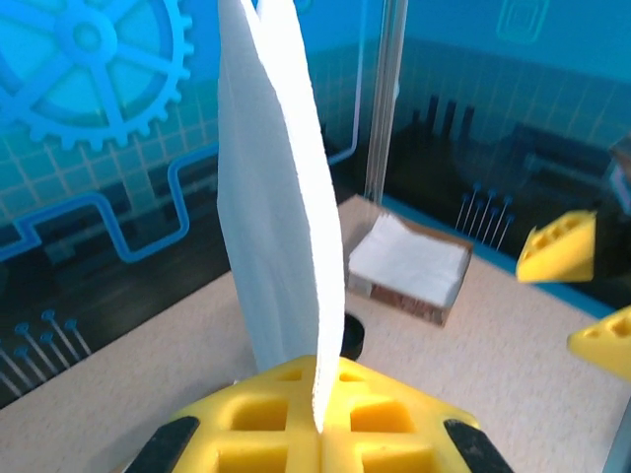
The white tissue sheet near (412, 263) width? Give it in mm. It's about 217 mm across.
Depth of the pale cogwheel graphic near (82, 61) from the viewer? Give it in mm. 481 mm, roughly.
